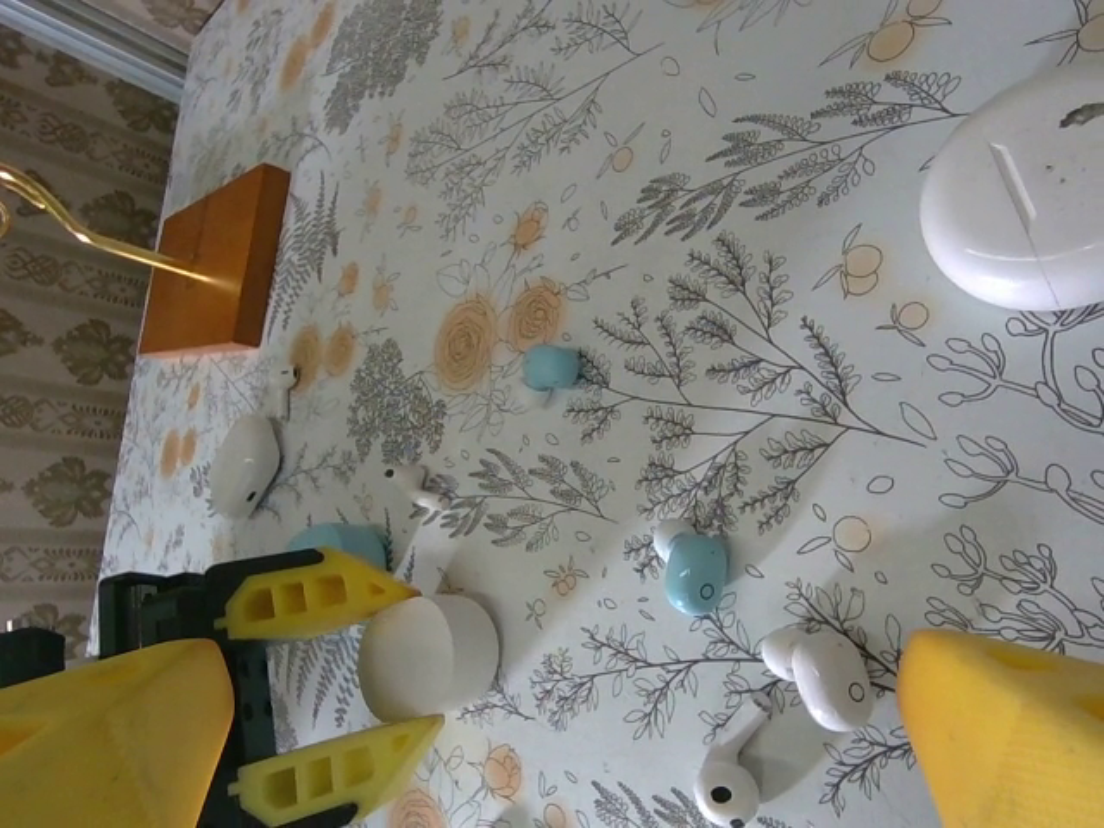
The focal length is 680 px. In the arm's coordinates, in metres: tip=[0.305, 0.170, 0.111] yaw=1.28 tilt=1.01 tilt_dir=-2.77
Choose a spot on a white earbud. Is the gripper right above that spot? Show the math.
White earbud: at (828, 677)
Going straight down, the gripper lands at: (826, 644)
Error right in the picture ≈ 0.000 m
Error up in the picture ≈ -0.007 m
Picture right, in the arm's axes = (cos(yaw), sin(yaw)) = (cos(1.28), sin(1.28)) = (0.287, 0.958)
Picture up, in the arm's axes = (-sin(yaw), cos(yaw)) = (-0.958, 0.287)
Move = error right × picture right + error up × picture up = 0.000 × (0.287, 0.958) + (-0.007) × (-0.958, 0.287) = (0.007, -0.002) m
Target = tip + move = (0.305, 0.170) + (0.007, -0.002) = (0.312, 0.168) m
Distance to move = √(0.007² + (-0.002)²) = 0.007 m
Lined up (within 0.02 m)? 0.007 < 0.02, so yes
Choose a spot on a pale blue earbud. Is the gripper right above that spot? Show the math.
Pale blue earbud: at (697, 573)
Going straight down, the gripper lands at: (826, 644)
Error right in the picture ≈ -0.031 m
Error up in the picture ≈ 0.018 m
Picture right, in the arm's axes = (cos(yaw), sin(yaw)) = (cos(1.28), sin(1.28)) = (0.287, 0.958)
Picture up, in the arm's axes = (-sin(yaw), cos(yaw)) = (-0.958, 0.287)
Move = error right × picture right + error up × picture up = -0.031 × (0.287, 0.958) + 0.018 × (-0.958, 0.287) = (-0.026, -0.025) m
Target = tip + move = (0.305, 0.170) + (-0.026, -0.025) = (0.279, 0.145) m
Distance to move = √((-0.026)² + (-0.025)²) = 0.036 m
Lined up (within 0.02 m)? 0.036 ≥ 0.02, so no
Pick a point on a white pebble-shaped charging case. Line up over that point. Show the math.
White pebble-shaped charging case: at (428, 656)
Going straight down, the gripper lands at: (826, 644)
Error right in the picture ≈ -0.133 m
Error up in the picture ≈ -0.005 m
Picture right, in the arm's axes = (cos(yaw), sin(yaw)) = (cos(1.28), sin(1.28)) = (0.287, 0.958)
Picture up, in the arm's axes = (-sin(yaw), cos(yaw)) = (-0.958, 0.287)
Move = error right × picture right + error up × picture up = -0.133 × (0.287, 0.958) + (-0.005) × (-0.958, 0.287) = (-0.033, -0.129) m
Target = tip + move = (0.305, 0.170) + (-0.033, -0.129) = (0.272, 0.041) m
Distance to move = √((-0.033)² + (-0.129)²) = 0.133 m
Lined up before the move (within 0.02 m)? 0.133 ≥ 0.02, so no
